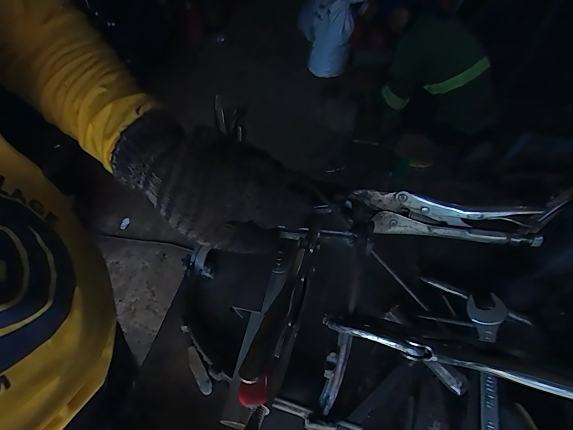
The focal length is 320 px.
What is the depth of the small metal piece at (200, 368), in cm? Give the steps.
Edges: (189, 346), (209, 395)
Physical span parallel to the image plane ≈ 5.1 cm
Span in the image = sqrt((209 - 189)^2 + (395 - 346)^2) = 53 px
Distance from the camera = focal length * physical span / span in the image = 320 * 5.1 / 53 = 30.8 cm
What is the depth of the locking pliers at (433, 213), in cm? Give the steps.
Edges: (348, 196), (540, 213)
Physical span parallel to the image plane ≈ 18.2 cm
Span in the image = sqrt((540 - 348)^2 + (213 - 196)^2) = 193 px
Distance from the camera = focal length * physical span / span in the image = 320 * 18.2 / 193 = 30.2 cm
